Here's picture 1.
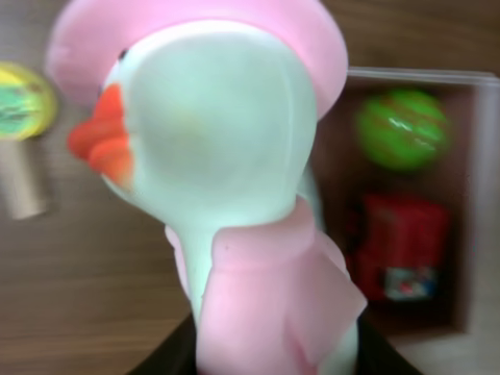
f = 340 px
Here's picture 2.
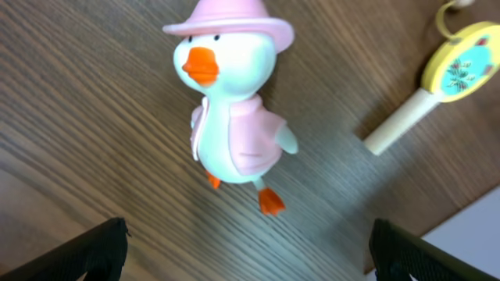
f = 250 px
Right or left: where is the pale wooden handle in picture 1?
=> Left.
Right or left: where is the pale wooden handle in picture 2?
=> Right.
